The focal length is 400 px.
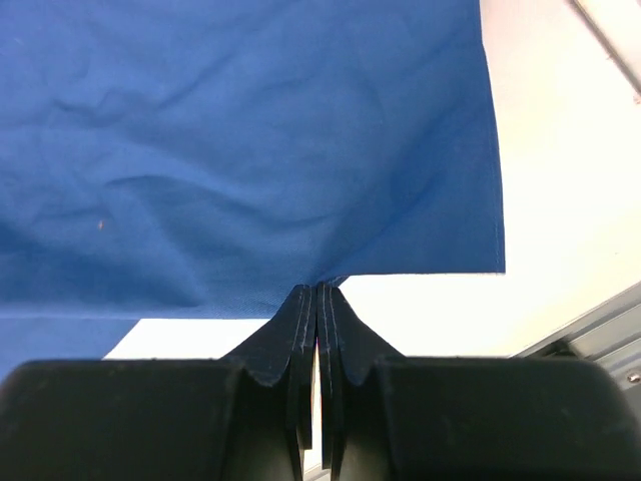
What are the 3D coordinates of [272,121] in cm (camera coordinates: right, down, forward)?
(-2.5, -6.5, 21.7)

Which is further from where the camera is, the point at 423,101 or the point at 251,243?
the point at 251,243

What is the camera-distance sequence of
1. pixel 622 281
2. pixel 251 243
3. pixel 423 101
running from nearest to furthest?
pixel 423 101 → pixel 251 243 → pixel 622 281

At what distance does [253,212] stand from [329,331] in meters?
0.133

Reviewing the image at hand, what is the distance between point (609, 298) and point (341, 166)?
8.60 inches

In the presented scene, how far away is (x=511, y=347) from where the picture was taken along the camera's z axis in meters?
0.304

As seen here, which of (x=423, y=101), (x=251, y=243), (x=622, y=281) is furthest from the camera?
(x=622, y=281)

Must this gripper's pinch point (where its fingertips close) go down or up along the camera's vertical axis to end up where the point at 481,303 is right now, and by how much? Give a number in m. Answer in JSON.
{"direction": "down", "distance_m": 0.028}

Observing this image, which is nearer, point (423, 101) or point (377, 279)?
point (423, 101)

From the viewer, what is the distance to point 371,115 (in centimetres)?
20.7

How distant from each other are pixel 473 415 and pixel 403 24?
20.3cm

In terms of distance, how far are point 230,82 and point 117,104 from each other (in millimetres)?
71

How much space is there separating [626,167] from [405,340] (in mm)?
186

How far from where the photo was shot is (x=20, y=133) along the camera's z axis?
232 mm

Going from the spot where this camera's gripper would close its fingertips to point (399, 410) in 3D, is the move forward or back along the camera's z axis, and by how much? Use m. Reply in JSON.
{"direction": "back", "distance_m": 0.117}

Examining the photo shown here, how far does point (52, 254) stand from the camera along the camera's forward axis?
0.263 m

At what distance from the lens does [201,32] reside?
0.683 ft

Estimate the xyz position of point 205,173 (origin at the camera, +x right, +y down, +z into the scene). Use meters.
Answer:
(-0.064, -0.037, 0.223)

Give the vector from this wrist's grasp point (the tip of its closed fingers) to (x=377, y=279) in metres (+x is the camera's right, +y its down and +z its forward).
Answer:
(0.046, 0.010, 0.138)

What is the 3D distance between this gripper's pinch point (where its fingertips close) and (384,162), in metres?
0.087

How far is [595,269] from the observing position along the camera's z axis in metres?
0.265

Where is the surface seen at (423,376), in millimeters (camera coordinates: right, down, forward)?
(8, 11, 31)

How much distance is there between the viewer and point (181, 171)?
22.6 cm

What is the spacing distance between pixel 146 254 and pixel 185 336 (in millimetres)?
113

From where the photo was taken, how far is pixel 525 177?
0.791 ft

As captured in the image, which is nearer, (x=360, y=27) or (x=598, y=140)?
(x=360, y=27)

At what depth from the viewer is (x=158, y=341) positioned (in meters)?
0.332
